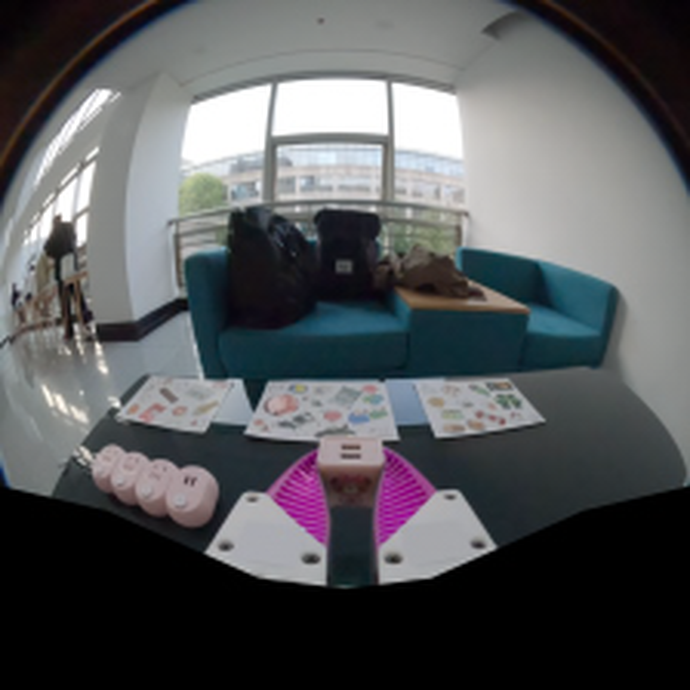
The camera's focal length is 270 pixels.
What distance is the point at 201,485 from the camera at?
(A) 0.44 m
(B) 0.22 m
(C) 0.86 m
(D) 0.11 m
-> B
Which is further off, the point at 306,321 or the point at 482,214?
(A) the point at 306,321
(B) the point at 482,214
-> B
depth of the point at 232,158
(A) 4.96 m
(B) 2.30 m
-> B
